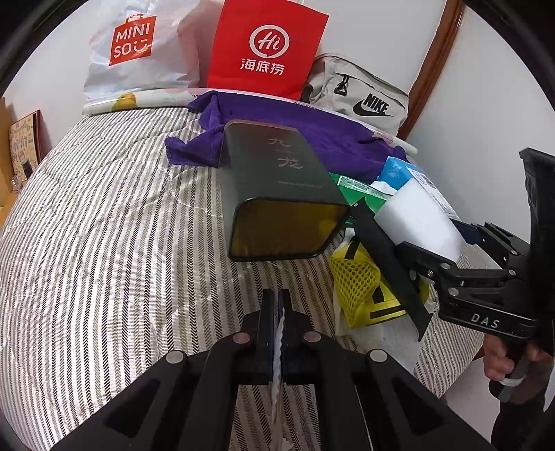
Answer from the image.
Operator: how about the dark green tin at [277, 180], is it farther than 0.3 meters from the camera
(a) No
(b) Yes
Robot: (a) No
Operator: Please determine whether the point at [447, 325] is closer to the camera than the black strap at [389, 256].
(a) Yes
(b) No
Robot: (b) No
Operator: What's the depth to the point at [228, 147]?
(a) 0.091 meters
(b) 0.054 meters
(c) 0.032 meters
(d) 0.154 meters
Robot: (d) 0.154 meters
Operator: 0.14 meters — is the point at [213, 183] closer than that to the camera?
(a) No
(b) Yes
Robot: (a) No
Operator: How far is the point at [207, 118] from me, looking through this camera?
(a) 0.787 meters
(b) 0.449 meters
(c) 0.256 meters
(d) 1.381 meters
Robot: (c) 0.256 meters
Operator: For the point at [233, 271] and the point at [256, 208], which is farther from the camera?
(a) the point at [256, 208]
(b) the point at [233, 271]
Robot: (b) the point at [233, 271]
